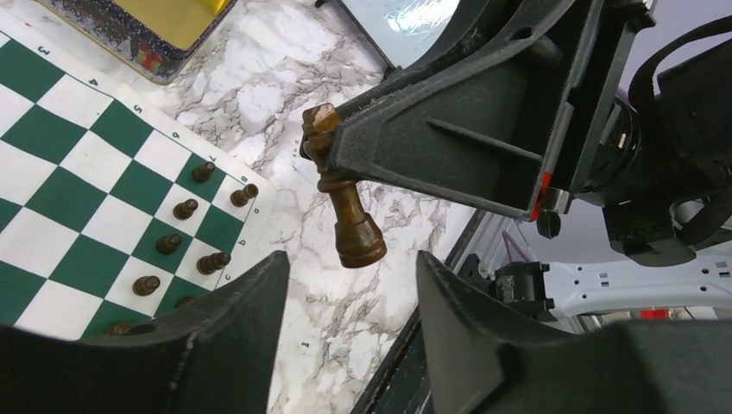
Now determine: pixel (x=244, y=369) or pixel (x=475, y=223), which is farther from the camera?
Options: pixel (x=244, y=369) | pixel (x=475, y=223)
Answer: pixel (x=475, y=223)
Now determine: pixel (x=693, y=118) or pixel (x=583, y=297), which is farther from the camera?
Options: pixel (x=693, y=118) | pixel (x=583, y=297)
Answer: pixel (x=583, y=297)
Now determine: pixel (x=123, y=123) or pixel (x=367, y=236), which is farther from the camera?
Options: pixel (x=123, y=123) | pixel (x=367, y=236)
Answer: pixel (x=123, y=123)
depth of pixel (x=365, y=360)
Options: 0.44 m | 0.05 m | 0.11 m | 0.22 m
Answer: 0.44 m
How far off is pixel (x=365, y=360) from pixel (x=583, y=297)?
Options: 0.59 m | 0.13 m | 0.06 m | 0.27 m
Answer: 0.27 m
